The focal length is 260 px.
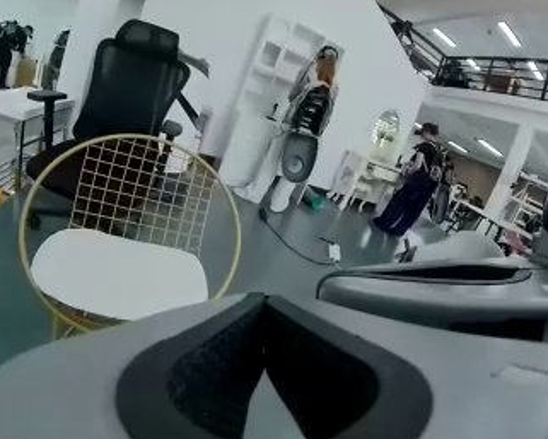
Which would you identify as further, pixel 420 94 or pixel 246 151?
pixel 420 94

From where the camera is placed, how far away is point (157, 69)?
1.110 meters

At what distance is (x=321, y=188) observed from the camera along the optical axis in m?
3.458

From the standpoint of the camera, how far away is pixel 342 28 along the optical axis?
2.506 metres

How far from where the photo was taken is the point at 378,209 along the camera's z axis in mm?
3552

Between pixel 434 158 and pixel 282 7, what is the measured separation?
8.415ft

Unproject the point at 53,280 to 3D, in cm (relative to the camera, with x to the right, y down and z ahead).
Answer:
(-43.3, 14.0, 42.3)

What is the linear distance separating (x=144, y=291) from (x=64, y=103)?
5.632ft

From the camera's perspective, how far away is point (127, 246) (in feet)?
2.115

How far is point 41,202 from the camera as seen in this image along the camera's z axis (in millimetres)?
1110

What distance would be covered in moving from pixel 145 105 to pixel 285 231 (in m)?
1.447

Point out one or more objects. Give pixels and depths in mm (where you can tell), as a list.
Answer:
- cushion [118, 274]: 549 mm
- chair [130, 188]

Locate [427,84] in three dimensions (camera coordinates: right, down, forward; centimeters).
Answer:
(329.7, -271.5, 452.8)

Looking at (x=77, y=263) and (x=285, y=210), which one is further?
(x=285, y=210)

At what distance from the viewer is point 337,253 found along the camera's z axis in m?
2.145

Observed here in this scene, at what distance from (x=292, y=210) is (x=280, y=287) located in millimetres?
1160

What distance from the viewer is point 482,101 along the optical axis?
359.1 cm

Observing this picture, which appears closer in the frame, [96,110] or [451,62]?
[96,110]
